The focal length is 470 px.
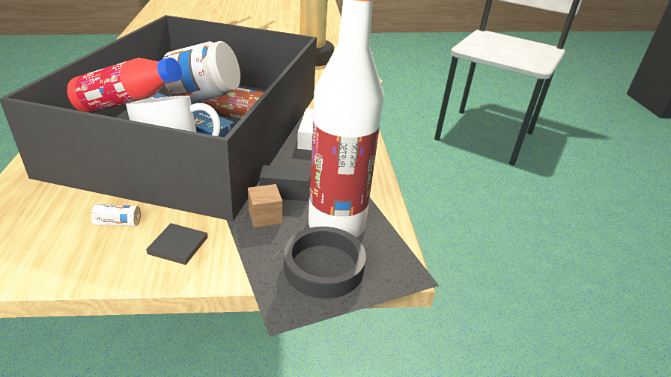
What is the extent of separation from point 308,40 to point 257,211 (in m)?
0.407

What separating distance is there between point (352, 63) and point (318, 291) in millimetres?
242

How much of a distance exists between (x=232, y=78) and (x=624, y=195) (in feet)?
6.479

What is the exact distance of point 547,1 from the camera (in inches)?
85.44

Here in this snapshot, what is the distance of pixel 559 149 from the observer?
2.377 meters

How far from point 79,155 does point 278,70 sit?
1.367 ft

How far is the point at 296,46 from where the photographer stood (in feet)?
2.854

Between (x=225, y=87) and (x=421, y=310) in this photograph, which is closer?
(x=225, y=87)

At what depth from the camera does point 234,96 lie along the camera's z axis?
2.601 feet

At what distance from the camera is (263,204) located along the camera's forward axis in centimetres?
58.4

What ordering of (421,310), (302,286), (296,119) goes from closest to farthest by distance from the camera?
(302,286) → (296,119) → (421,310)

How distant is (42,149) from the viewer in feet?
2.010

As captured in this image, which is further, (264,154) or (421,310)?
(421,310)

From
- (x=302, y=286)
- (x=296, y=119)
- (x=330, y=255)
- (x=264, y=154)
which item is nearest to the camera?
(x=302, y=286)

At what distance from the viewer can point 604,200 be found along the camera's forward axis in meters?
2.040

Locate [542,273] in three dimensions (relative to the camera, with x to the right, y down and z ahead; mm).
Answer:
(723, 297, 1642)

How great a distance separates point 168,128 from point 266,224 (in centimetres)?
16.6

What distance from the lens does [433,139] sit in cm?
237.2

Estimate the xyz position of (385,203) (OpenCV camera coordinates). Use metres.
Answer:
(0.070, 0.022, 0.662)

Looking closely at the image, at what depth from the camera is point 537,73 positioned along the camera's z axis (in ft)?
6.439

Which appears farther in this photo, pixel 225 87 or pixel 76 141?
pixel 225 87

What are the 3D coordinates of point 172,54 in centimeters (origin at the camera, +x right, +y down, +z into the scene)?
(-25.2, -20.8, 72.8)

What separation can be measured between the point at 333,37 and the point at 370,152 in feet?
2.617
